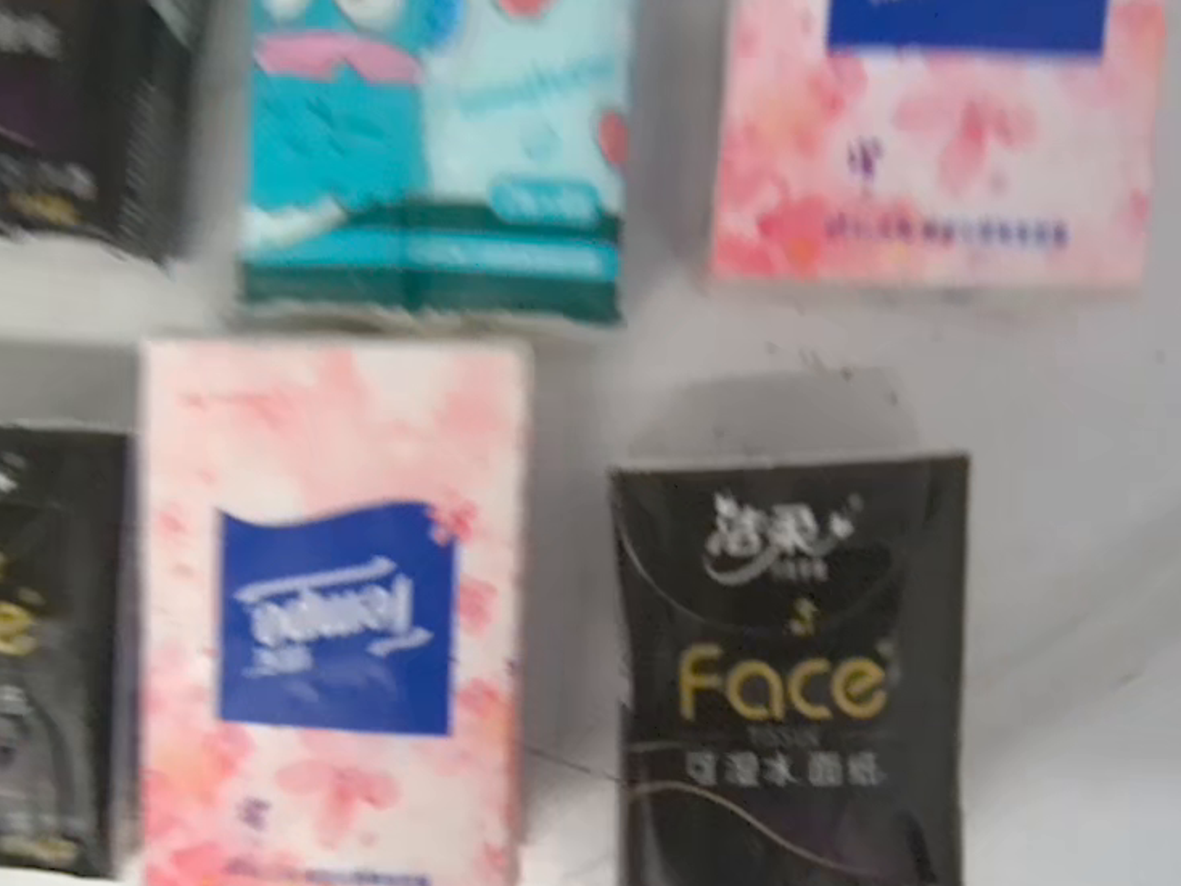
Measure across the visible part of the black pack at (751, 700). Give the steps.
Physical size ~ 4.3 cm
Opposite edges: (629, 700), (959, 700)
Apparent size = 959 - 629 = 330 px
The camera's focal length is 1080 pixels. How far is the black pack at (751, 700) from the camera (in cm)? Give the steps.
Distance = focal length * physical size / apparent size = 1080 * 4.3 / 330 = 14.1 cm
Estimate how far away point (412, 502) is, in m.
0.142
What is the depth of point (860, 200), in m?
0.132
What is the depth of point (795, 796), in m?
0.143
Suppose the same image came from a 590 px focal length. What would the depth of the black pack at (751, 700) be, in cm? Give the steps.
Distance = focal length * physical size / apparent size = 590 * 4.3 / 330 = 7.7 cm
